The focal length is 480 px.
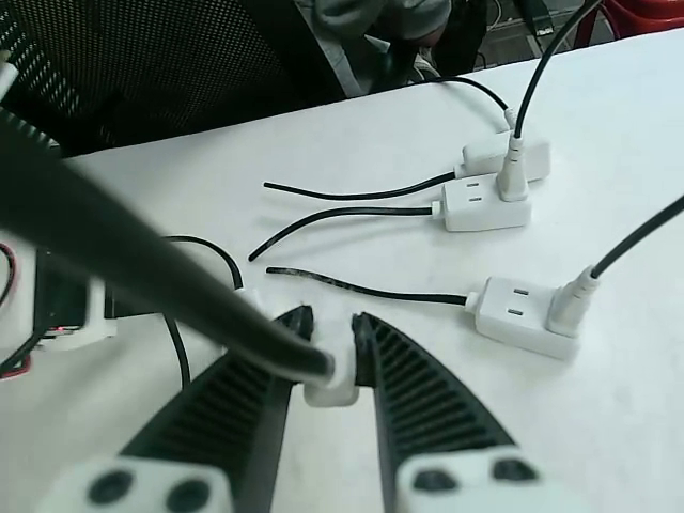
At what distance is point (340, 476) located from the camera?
22.9cm

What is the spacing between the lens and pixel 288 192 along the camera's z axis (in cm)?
35.0

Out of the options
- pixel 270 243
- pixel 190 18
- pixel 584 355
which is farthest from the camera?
pixel 190 18

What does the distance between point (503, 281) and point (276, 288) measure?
0.449 ft

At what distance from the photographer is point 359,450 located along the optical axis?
0.234 meters

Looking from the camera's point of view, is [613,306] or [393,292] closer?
[613,306]

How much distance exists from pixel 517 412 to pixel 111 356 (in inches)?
9.48

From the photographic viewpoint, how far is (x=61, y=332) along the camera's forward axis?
0.203m

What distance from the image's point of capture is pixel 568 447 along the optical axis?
212 millimetres

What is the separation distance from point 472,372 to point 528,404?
2.9 centimetres

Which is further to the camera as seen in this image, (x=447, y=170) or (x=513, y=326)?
(x=447, y=170)

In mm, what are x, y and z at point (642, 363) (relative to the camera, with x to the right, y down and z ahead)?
(134, 50, 224)

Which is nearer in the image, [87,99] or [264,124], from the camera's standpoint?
[264,124]

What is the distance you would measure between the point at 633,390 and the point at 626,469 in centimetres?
3.5

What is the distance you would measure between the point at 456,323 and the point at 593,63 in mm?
227

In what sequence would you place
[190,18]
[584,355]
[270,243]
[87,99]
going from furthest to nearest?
[87,99], [190,18], [270,243], [584,355]

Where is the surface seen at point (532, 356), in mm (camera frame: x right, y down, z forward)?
(89, 49, 239)

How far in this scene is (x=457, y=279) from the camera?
0.274 metres

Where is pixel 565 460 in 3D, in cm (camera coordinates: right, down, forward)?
(9.2, 8.8, 21.0)

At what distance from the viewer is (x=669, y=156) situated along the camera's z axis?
0.286m

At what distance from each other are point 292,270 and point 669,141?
0.798 feet

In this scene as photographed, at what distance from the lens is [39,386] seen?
0.303 meters

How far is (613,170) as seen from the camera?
0.952 feet
